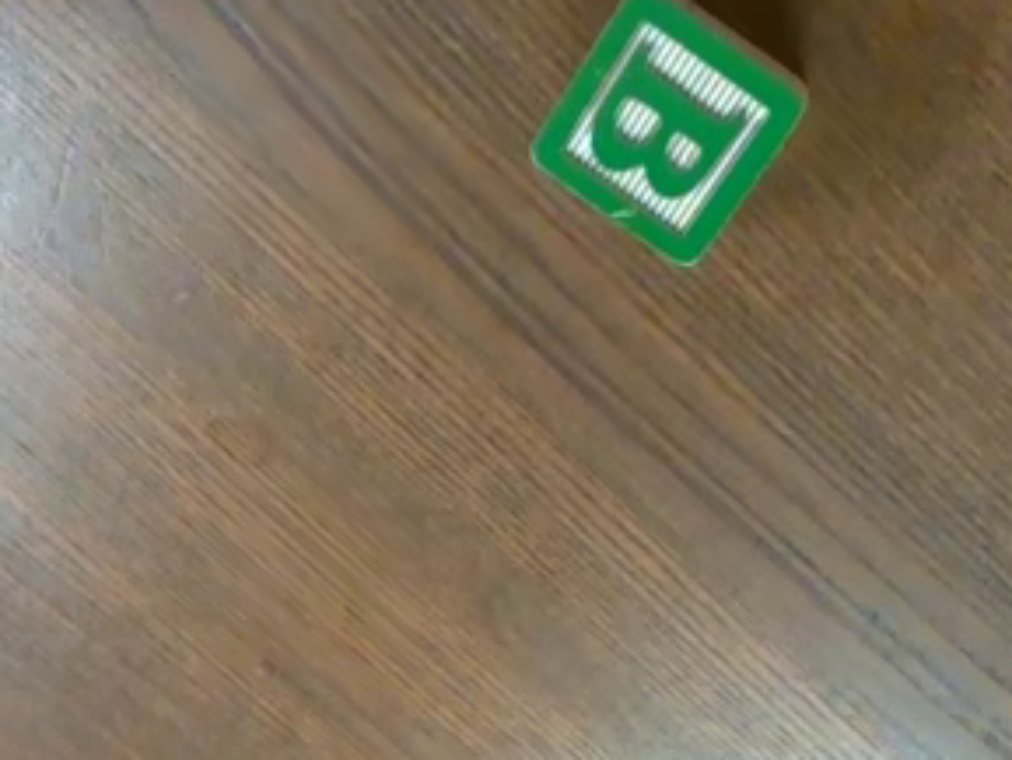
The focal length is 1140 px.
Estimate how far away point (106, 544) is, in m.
0.240
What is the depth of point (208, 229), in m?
0.212
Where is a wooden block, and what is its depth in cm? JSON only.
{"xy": [681, 110], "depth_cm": 16.3}
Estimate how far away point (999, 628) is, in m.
0.218
